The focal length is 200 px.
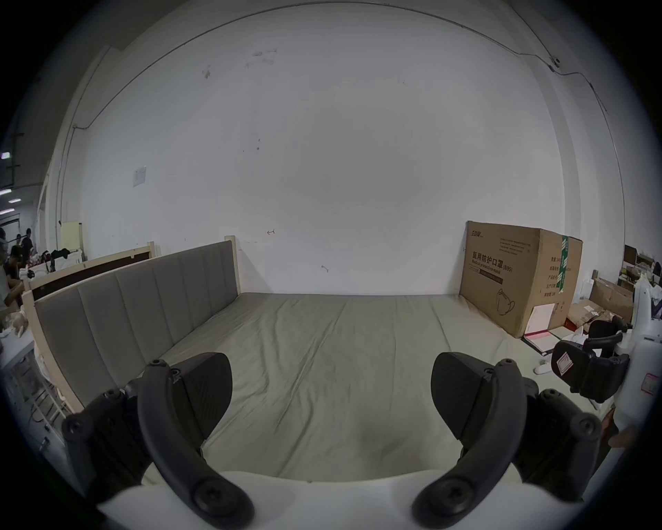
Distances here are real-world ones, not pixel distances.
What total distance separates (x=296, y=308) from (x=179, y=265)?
1.987ft

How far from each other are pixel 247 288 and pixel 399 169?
1.22 m

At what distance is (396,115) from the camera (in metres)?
0.93

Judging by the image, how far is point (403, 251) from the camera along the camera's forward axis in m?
1.12

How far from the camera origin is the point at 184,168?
1.06 metres

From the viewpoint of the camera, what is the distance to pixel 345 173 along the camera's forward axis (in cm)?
104.3

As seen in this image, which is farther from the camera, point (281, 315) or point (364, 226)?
point (364, 226)

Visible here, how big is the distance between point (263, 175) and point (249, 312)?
0.80 metres

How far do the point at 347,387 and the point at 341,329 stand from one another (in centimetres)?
32.5

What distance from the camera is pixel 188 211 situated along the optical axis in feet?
3.71

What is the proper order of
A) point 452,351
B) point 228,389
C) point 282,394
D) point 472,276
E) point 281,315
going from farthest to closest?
point 472,276 > point 281,315 > point 452,351 > point 282,394 > point 228,389

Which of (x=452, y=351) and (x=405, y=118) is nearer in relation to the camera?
(x=452, y=351)

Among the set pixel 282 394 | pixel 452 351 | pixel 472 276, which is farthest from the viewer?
pixel 472 276

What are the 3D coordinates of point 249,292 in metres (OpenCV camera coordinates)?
(-0.552, 0.175, 1.236)

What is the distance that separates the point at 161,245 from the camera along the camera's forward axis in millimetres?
1202

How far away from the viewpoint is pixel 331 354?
631 mm

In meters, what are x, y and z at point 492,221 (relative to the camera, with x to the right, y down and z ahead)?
(1.116, -0.309, 1.033)

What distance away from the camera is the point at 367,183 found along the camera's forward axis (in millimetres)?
1050

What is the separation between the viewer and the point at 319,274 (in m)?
1.18

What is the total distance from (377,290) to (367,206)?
1.676 feet

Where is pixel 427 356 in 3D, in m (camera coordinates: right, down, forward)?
(0.337, 0.315, 0.586)

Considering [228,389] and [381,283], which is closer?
[228,389]

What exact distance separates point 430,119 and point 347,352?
139.0 cm
